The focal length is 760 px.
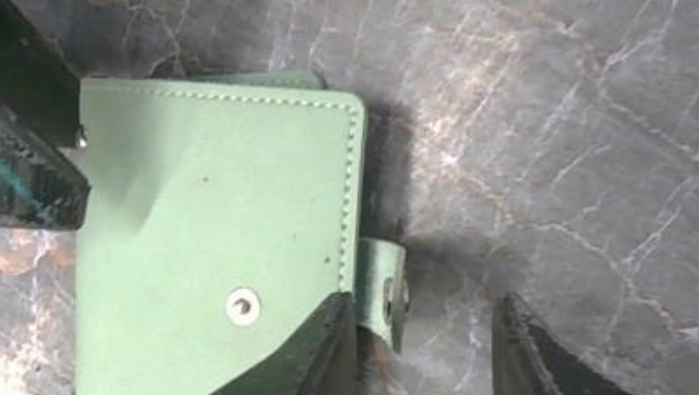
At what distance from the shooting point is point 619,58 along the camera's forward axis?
0.16 metres

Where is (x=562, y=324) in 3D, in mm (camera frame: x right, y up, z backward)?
(49, -29, -170)

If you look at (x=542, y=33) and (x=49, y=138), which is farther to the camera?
(x=49, y=138)

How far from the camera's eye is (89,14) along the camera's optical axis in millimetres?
227

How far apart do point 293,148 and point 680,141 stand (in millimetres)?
87

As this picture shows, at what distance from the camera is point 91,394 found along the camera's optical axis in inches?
8.10

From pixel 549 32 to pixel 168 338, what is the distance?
4.70 inches

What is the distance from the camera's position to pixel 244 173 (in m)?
0.18

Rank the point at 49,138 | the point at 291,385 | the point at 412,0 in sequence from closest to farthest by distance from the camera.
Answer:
the point at 291,385, the point at 412,0, the point at 49,138

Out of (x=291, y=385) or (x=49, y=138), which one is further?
(x=49, y=138)

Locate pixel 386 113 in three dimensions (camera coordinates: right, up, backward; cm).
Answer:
(1.0, 2.1, -18.8)

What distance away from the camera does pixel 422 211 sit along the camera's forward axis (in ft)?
0.60

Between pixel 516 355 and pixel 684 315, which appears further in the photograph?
pixel 684 315

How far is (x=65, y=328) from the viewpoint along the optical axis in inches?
9.21

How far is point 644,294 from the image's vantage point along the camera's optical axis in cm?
16.1

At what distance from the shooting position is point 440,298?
0.598 ft

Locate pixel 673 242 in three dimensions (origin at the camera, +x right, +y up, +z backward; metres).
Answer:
(0.071, -0.010, -0.159)

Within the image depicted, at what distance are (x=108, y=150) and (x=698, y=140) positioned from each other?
145 millimetres

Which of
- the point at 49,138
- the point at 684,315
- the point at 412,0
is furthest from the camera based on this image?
the point at 49,138

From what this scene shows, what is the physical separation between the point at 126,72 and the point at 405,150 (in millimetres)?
88

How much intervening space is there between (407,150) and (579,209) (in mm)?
45

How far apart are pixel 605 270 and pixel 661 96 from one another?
41 mm

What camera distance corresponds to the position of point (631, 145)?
162 mm
